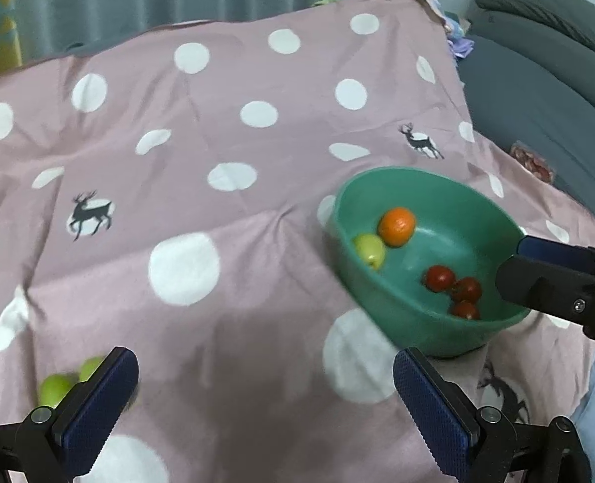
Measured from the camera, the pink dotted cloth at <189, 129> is 19.0 inches away.
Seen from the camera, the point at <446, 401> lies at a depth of 2.9 inches.
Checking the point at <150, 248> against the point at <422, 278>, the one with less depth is the point at <150, 248>.
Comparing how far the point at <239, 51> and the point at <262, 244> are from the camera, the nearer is the point at <262, 244>.
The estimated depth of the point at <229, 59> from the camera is 20.6 inches.
